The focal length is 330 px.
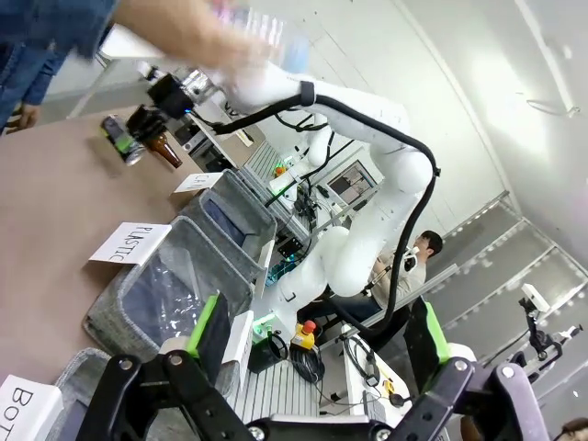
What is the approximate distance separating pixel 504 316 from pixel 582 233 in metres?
1.046

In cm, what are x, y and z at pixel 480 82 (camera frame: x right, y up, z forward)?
(166.4, 127.8, 245.9)

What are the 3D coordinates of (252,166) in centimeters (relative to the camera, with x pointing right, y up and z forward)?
(-25.9, 36.1, 201.5)

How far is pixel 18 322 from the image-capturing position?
0.305 metres

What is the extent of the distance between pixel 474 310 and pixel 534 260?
2.581ft

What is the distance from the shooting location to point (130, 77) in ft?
9.449

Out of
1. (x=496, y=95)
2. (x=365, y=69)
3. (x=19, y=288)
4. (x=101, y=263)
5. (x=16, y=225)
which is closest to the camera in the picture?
(x=19, y=288)

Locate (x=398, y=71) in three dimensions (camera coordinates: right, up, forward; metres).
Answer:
(0.998, 1.484, 2.867)

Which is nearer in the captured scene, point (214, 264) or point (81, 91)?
point (214, 264)

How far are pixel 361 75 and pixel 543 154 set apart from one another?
182.4 cm

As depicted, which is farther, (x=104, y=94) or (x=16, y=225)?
(x=104, y=94)

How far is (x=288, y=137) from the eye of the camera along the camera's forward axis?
3.085 metres

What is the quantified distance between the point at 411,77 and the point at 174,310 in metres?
3.112

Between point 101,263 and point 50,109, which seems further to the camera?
point 50,109

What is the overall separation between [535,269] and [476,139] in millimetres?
1471

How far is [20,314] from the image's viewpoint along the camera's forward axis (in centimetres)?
31.4

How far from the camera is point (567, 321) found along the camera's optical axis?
78.79 inches

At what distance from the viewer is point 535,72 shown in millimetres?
1677

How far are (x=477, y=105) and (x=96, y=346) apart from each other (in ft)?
11.347

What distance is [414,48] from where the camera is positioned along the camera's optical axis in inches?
107.98

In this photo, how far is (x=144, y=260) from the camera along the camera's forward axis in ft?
1.461

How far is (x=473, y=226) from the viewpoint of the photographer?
348.4cm

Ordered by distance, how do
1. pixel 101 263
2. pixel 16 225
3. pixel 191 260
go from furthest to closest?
pixel 191 260 → pixel 101 263 → pixel 16 225
